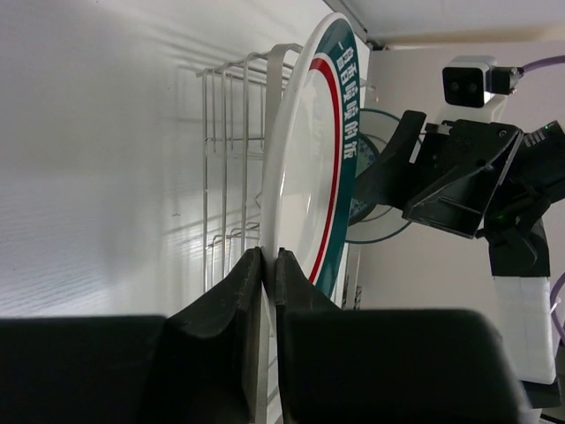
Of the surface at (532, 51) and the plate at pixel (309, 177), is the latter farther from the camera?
No
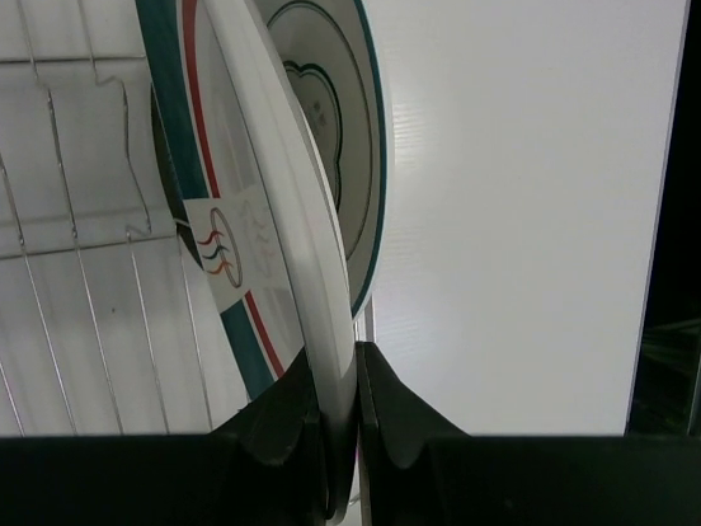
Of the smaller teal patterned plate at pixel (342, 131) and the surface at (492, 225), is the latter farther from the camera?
Yes
